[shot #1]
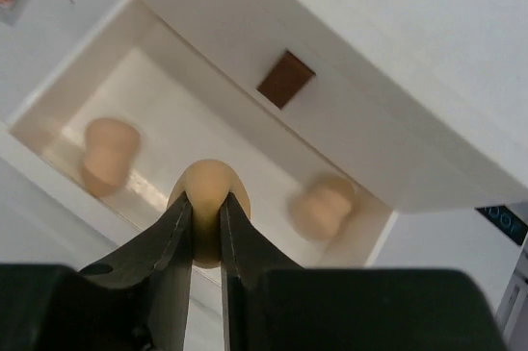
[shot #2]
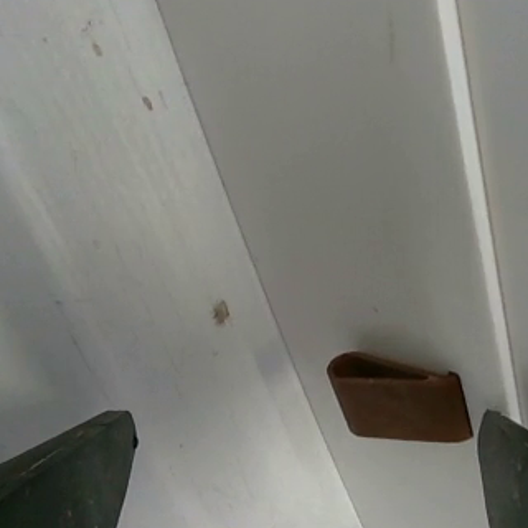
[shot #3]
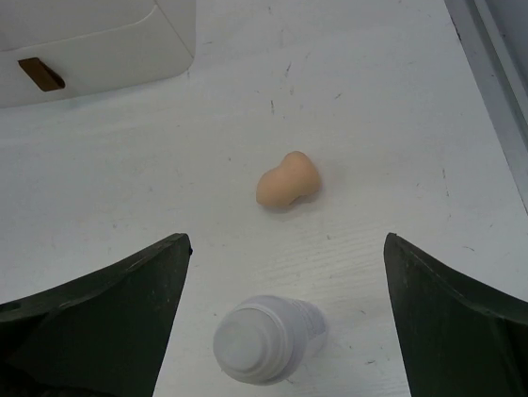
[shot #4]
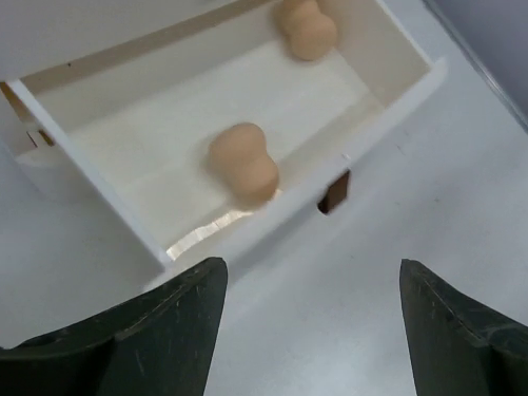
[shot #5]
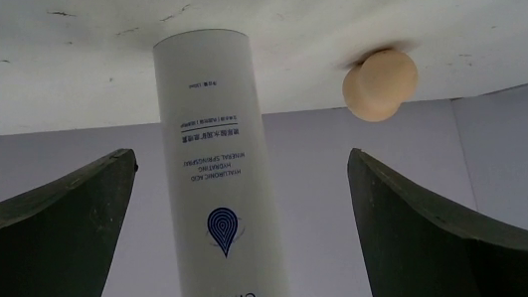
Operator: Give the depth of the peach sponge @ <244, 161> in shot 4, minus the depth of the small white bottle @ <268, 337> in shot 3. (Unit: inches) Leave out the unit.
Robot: 4.5
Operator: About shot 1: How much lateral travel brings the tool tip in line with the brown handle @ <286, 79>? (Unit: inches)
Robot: 1.6 to the right
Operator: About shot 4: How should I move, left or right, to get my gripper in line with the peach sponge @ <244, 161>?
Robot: left
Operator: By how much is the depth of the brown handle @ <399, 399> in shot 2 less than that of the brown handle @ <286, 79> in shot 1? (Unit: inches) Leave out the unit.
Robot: 2.1
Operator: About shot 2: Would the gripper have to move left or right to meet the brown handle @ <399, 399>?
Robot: right
